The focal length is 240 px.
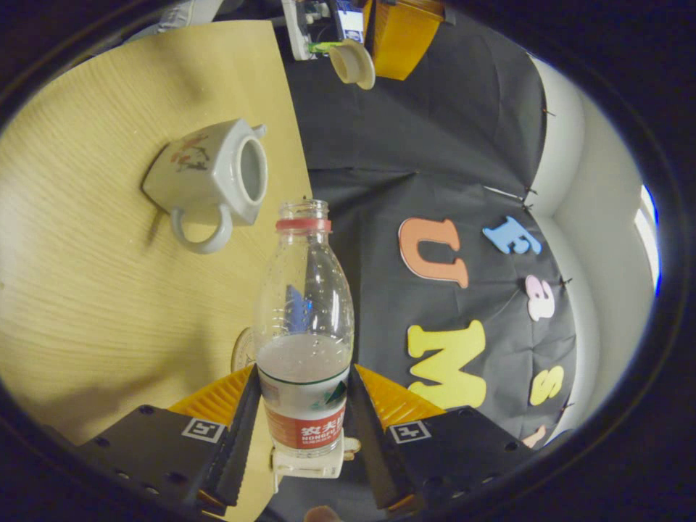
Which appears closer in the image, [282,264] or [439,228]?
[282,264]

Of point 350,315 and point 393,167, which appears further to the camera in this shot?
point 393,167

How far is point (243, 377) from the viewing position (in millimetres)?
108

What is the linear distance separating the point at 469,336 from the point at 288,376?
795 mm

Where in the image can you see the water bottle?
[304, 319]

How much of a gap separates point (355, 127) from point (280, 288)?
105.1cm

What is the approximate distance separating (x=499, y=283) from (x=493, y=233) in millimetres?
328

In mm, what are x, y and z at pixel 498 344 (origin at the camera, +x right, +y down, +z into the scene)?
(590, 341, 691)

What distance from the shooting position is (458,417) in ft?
0.219

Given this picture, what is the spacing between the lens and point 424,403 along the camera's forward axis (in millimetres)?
88

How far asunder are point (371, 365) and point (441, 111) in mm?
1317

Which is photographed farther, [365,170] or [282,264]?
[365,170]

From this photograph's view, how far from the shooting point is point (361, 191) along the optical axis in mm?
1046

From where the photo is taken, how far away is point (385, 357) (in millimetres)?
641

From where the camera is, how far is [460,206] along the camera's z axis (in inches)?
42.96

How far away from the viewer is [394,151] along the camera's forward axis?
100.2 cm

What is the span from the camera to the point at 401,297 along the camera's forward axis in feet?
2.507

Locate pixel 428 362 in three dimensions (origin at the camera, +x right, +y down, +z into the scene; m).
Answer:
(0.269, 0.357, 0.638)
